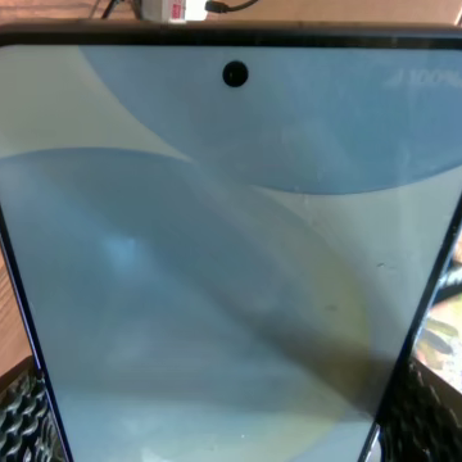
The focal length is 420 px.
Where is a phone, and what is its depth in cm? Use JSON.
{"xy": [231, 167], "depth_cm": 6.1}
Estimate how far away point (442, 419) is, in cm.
7.1
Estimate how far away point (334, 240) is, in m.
0.068
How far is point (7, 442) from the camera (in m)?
0.074
